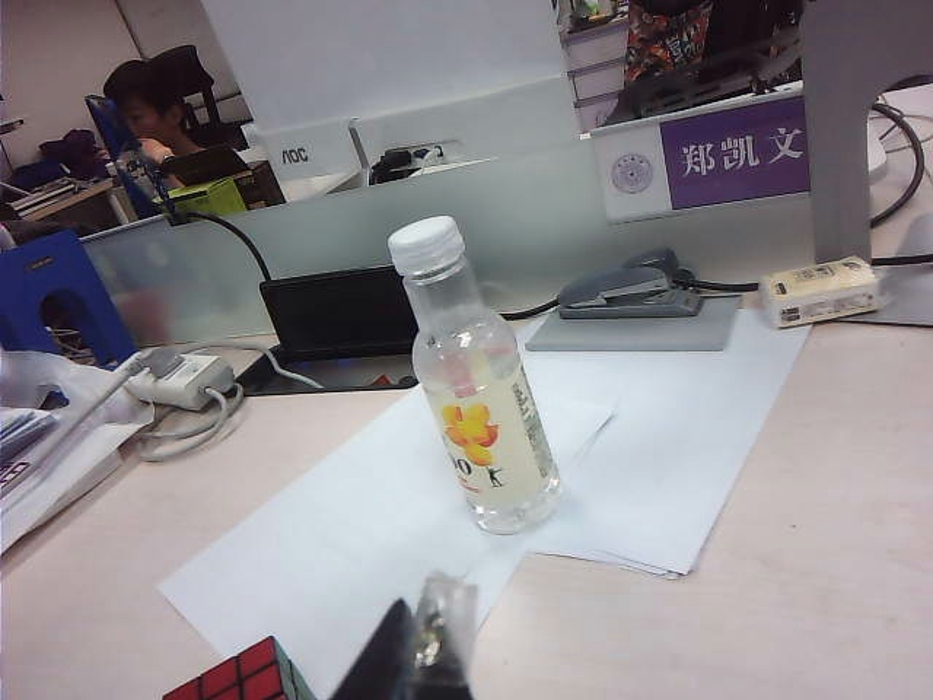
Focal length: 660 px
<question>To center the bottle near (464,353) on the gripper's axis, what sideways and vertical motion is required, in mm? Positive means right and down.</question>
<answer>(-3, 117)</answer>
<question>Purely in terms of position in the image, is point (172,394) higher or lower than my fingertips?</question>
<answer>higher</answer>
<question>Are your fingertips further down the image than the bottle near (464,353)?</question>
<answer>yes</answer>
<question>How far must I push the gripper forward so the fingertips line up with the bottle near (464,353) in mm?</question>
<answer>255</answer>
